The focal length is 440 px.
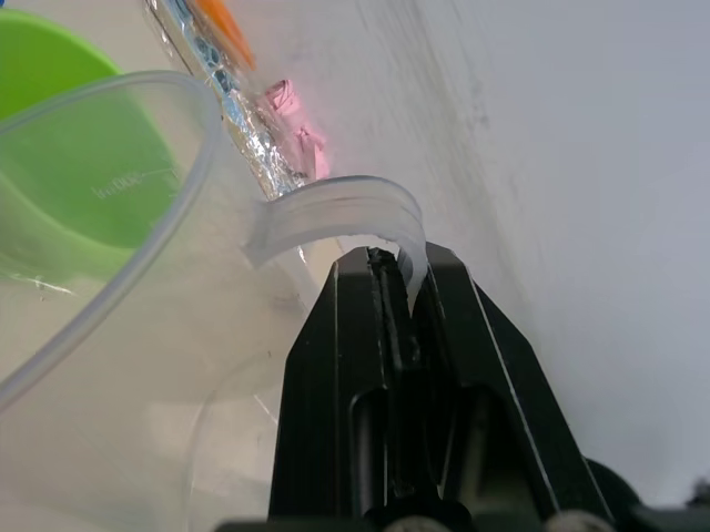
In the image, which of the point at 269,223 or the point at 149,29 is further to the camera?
the point at 149,29

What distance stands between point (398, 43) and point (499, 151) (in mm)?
204

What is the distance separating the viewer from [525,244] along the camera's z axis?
0.721m

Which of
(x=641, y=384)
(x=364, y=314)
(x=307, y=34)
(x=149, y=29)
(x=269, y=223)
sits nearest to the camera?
(x=364, y=314)

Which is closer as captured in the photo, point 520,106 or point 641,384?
point 520,106

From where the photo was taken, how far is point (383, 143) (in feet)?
2.106

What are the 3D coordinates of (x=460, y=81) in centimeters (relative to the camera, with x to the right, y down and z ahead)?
(14.2, -24.3, 58.2)

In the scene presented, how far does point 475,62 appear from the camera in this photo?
1.821 feet

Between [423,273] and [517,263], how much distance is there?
0.738m

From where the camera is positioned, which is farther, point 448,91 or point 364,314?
point 448,91

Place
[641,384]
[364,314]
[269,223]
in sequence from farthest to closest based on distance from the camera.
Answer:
1. [641,384]
2. [269,223]
3. [364,314]

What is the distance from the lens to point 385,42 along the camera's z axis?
570mm

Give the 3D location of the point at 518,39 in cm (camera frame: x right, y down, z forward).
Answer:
(19.9, -27.1, 52.4)

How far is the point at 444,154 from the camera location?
65.6 cm

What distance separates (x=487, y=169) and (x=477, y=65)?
0.517ft

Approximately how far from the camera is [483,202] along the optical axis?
2.303 ft

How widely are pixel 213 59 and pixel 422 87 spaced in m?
0.277

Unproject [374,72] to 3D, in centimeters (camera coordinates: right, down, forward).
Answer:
(2.6, -25.7, 58.9)

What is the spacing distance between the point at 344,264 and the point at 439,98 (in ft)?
1.954

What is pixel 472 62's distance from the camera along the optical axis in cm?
55.7

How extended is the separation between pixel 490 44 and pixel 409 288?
559mm

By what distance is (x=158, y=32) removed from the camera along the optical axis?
0.416m

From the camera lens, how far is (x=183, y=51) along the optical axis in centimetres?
44.1
